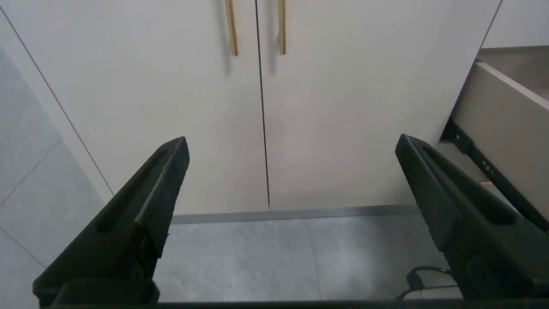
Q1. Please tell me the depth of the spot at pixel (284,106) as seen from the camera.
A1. ~23.3 inches

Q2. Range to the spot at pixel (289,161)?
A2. ~27.6 inches

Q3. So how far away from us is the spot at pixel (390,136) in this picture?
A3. ~25.7 inches

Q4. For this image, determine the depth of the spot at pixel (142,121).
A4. ~23.5 inches

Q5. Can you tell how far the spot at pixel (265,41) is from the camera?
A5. ~19.7 inches

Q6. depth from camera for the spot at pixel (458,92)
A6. ~22.9 inches

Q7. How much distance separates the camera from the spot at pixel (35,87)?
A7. ~21.0 inches

